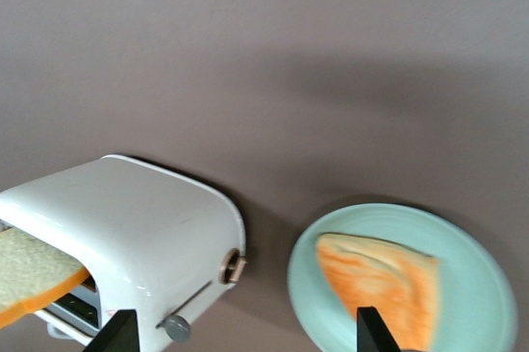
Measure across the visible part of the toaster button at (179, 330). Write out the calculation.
Real size ≈ 2.4 cm
Opposite edges: (166, 318), (187, 338)
Size in the image = √((187 - 166)² + (338 - 318)²) = 29 px
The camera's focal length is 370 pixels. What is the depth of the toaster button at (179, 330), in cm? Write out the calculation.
Depth = focal length × real size / size in the image = 370 × 2.4 / 29 = 30.6 cm
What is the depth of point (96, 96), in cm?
46.6
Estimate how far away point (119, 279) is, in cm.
28.6
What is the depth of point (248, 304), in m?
0.455
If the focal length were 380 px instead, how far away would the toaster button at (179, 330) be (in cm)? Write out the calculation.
Depth = focal length × real size / size in the image = 380 × 2.4 / 29 = 31.4 cm
